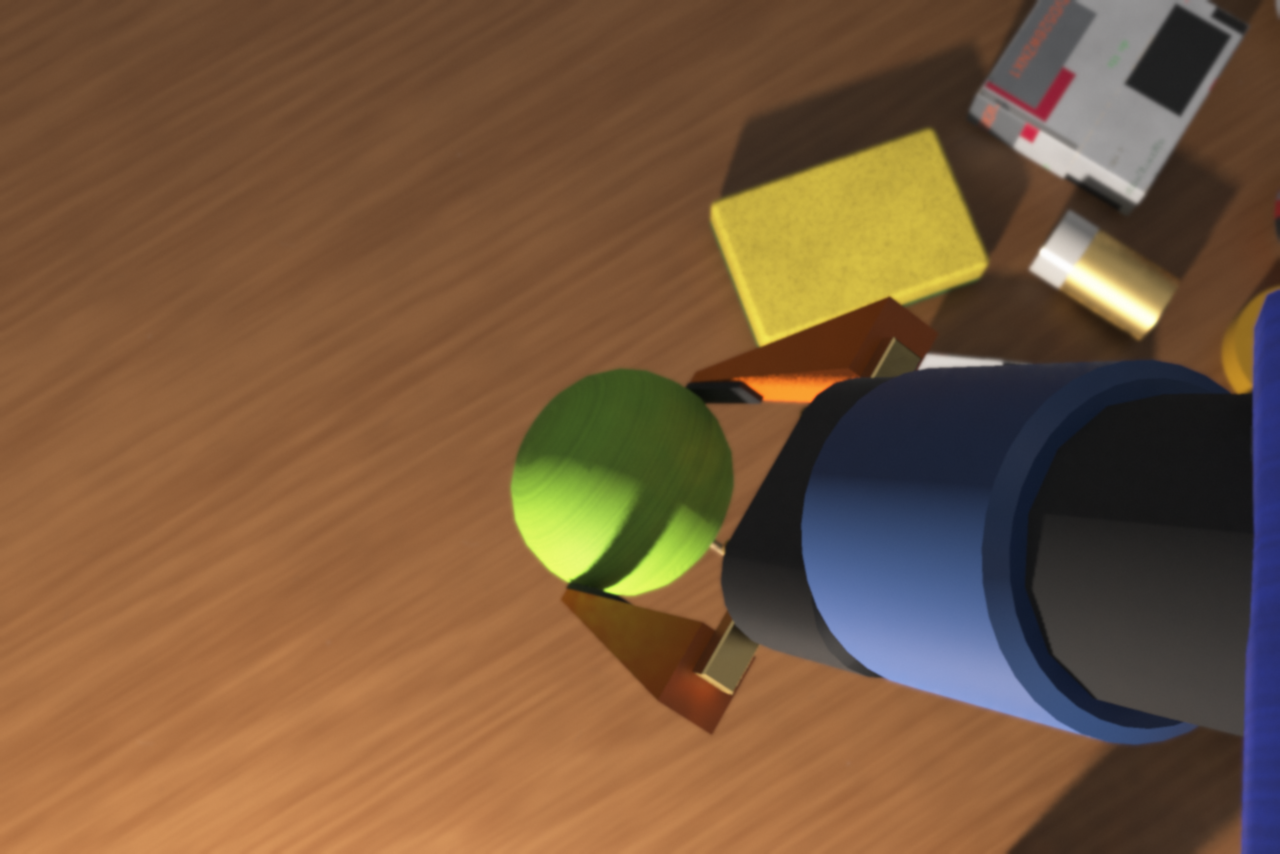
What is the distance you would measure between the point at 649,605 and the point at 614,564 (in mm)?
356

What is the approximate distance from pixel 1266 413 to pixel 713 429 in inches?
9.98

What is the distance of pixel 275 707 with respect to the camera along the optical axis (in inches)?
31.50

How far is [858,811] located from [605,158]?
33.1 centimetres

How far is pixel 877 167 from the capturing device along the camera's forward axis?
82.6 cm

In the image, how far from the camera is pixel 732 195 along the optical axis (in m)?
0.825

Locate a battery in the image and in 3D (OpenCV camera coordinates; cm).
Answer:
(1105, 275), at (21.4, -7.0, 80.7)

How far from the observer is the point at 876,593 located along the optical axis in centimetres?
30.3

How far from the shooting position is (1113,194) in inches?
32.84

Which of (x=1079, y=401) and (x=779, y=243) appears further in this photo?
(x=779, y=243)

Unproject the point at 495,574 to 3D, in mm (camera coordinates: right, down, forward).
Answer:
(-67, 68, 812)

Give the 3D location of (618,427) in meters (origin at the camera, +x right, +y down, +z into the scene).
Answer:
(-0.006, 0.000, 0.452)

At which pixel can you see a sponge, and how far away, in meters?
(848, 236), 0.818 meters

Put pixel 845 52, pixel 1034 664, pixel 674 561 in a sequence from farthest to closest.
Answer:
pixel 845 52 → pixel 674 561 → pixel 1034 664

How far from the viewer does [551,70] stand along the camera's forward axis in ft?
2.840

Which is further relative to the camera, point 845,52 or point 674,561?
point 845,52

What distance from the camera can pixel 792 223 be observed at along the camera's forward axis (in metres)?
0.820

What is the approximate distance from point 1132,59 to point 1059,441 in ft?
1.995

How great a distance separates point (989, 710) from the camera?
2.614ft
